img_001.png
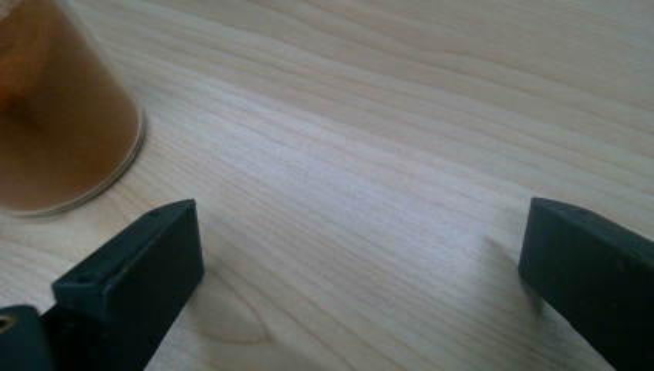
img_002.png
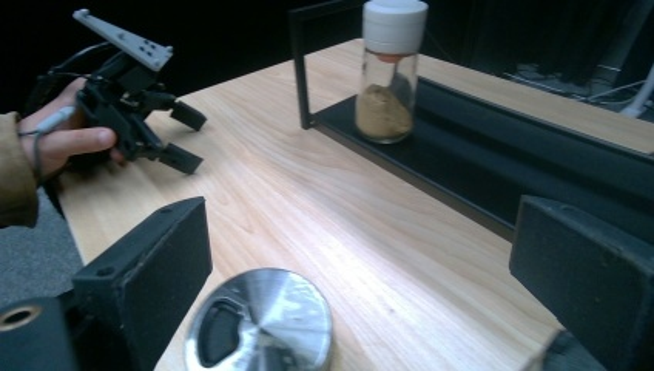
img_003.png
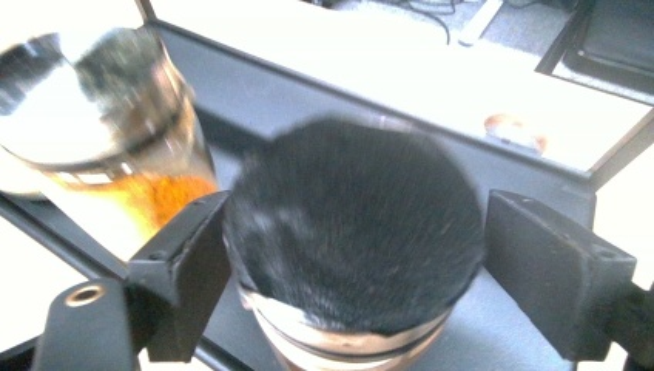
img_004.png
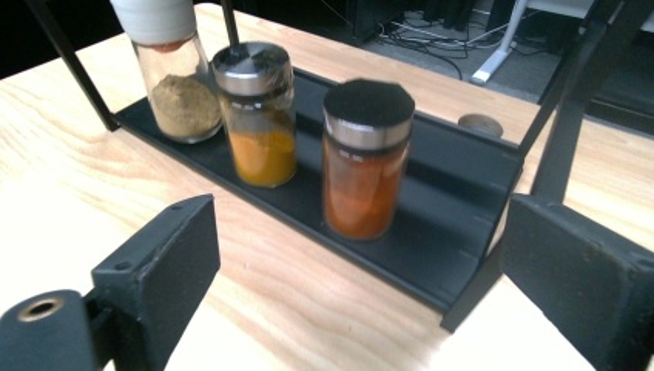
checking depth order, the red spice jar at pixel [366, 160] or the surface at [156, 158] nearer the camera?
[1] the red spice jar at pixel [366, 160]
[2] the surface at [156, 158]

[1]

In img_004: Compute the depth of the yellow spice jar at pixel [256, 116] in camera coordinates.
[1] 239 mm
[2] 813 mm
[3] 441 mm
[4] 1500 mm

[1]

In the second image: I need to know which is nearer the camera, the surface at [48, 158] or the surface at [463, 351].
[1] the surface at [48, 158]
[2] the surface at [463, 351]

[2]

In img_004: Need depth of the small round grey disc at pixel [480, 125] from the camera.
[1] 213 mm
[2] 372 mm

[2]

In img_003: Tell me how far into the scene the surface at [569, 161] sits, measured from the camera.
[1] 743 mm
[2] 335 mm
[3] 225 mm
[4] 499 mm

[3]

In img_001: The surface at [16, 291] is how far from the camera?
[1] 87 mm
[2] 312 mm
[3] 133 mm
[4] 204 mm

[1]

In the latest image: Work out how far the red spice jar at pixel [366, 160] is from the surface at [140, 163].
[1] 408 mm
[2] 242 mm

[2]

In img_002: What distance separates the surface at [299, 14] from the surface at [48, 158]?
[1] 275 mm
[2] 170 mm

[1]

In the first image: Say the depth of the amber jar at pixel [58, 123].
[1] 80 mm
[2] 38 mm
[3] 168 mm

[1]

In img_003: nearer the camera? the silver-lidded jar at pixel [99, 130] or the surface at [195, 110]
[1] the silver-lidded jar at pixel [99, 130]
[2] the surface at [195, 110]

[1]

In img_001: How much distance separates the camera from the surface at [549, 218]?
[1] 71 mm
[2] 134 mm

[1]

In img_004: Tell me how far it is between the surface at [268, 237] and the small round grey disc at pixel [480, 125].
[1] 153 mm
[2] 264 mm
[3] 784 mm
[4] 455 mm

[2]

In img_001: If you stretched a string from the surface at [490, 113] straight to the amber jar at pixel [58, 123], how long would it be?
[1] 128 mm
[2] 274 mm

[1]

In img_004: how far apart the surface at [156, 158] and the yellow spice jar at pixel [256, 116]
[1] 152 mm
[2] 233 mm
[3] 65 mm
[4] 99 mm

[1]

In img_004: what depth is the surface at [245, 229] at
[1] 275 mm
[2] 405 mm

[1]

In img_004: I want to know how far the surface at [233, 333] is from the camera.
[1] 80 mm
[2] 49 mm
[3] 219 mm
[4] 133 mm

[3]

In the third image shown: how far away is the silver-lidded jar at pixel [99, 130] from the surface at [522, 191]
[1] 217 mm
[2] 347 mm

[1]

